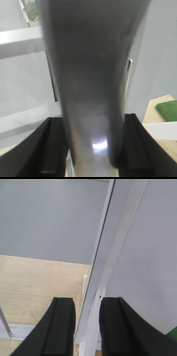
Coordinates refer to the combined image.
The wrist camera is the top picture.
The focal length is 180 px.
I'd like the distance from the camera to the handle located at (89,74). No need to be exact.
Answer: 7cm
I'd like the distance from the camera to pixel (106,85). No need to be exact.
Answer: 7cm
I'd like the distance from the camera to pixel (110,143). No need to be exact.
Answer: 9cm
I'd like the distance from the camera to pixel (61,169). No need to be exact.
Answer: 9cm
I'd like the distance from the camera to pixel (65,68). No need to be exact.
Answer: 6cm
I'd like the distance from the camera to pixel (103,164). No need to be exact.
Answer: 10cm
